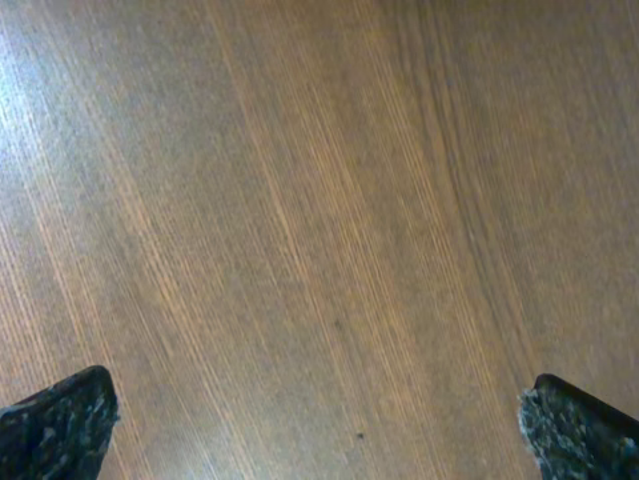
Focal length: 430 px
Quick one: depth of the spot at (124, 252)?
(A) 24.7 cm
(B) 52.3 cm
A
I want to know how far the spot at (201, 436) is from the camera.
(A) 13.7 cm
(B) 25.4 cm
B
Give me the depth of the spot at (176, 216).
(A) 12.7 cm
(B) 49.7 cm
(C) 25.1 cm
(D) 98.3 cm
C
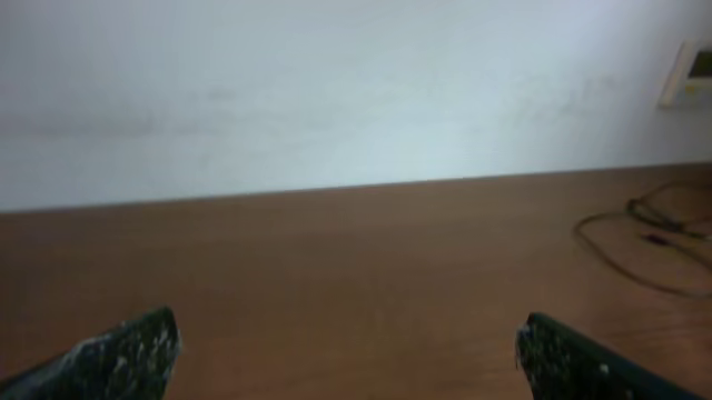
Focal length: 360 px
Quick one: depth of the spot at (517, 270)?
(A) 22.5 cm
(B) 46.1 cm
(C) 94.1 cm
B
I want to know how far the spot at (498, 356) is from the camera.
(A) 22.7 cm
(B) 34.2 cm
B
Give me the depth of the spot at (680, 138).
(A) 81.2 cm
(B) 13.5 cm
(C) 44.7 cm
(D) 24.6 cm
A
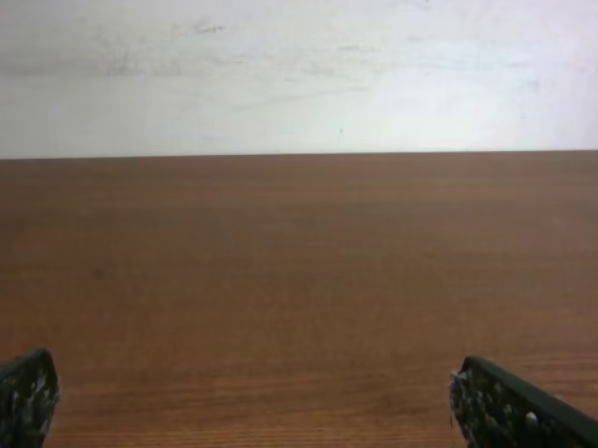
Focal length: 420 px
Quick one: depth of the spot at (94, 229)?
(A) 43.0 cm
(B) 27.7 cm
A
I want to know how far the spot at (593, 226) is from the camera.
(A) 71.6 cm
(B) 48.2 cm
B
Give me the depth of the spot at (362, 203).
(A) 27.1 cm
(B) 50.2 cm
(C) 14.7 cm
B
